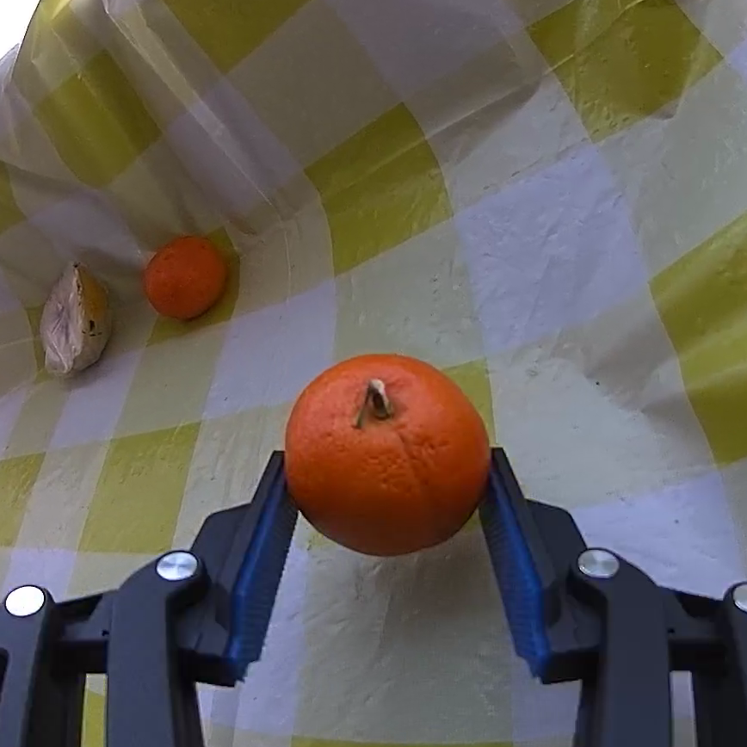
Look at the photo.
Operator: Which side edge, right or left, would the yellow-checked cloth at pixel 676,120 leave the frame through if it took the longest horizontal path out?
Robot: left
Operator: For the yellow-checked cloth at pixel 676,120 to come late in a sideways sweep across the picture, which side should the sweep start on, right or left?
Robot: left
